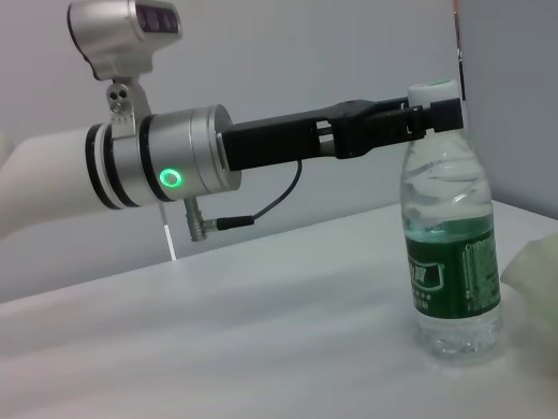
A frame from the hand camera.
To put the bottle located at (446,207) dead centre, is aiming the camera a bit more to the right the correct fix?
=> yes
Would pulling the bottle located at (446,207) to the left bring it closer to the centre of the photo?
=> yes
